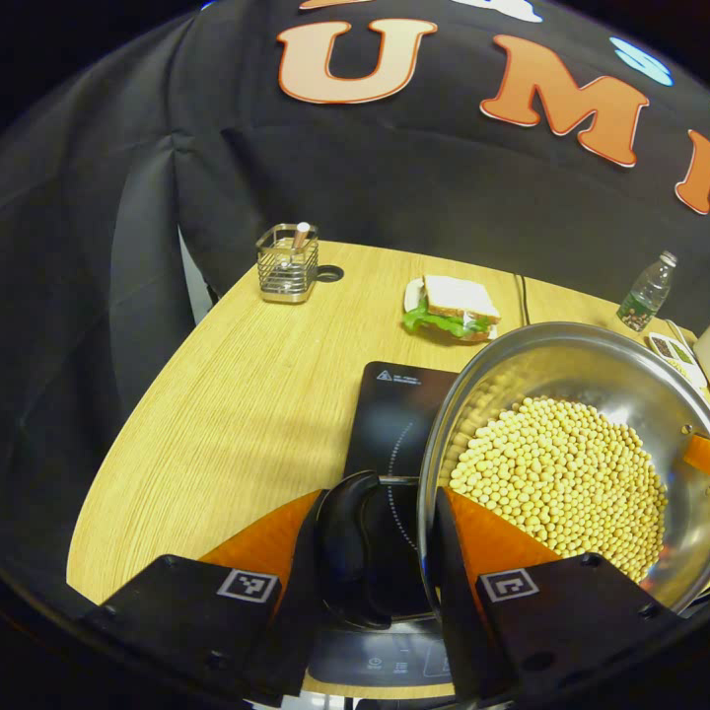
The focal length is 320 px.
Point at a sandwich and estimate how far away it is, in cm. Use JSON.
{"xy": [449, 304], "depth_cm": 44.0}
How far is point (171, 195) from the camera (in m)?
0.499
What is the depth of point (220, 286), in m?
0.797
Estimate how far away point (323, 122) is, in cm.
47.2
